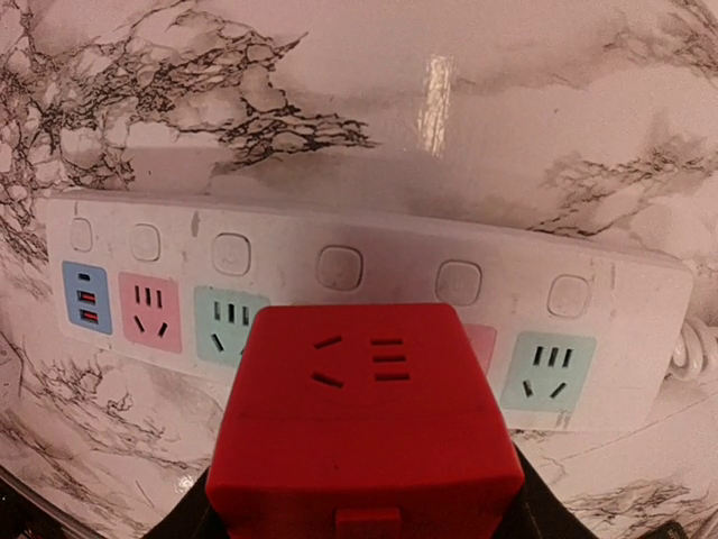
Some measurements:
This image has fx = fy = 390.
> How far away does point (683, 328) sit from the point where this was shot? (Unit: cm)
14.5 centimetres
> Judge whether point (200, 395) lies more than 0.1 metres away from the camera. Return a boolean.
true
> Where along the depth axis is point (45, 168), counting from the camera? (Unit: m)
0.184 metres
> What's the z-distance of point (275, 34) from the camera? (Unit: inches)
5.8 inches
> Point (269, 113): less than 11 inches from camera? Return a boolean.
true
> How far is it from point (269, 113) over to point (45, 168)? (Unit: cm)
15.7 centimetres
